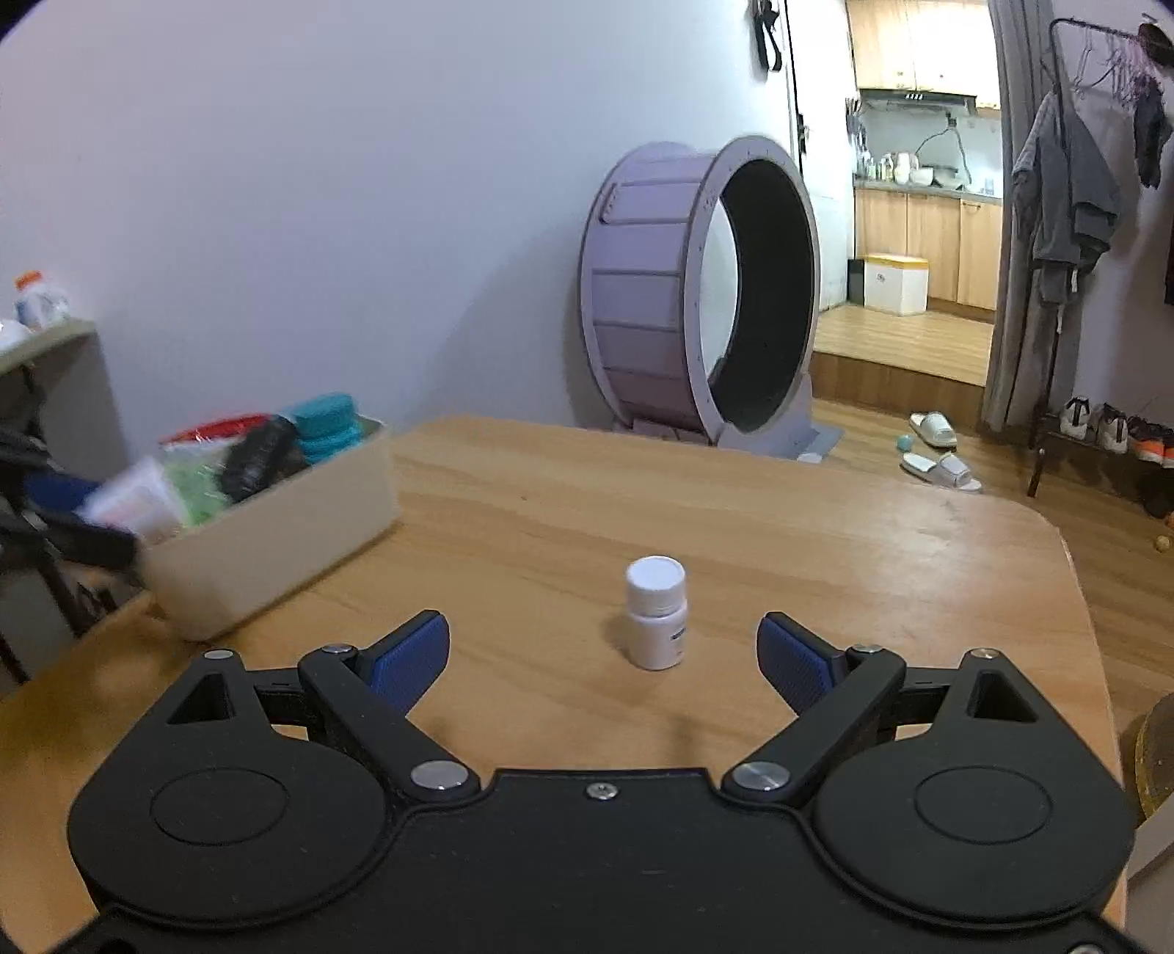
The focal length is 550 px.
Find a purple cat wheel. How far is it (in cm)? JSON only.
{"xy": [650, 220], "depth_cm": 104.3}
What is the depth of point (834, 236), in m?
2.66
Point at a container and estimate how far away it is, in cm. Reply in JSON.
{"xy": [894, 279], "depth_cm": 259.0}
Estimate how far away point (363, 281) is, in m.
0.90
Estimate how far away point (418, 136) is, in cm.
86.8
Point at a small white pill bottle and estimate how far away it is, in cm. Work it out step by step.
Location: (658, 607)
Edges: (628, 613), (687, 612)
Apparent size = sqrt((687 - 628)**2 + (613 - 612)**2) = 59 px
True size ~ 2.5 cm
Distance = focal length * true size / apparent size = 550 * 2.5 / 59 = 23.3 cm
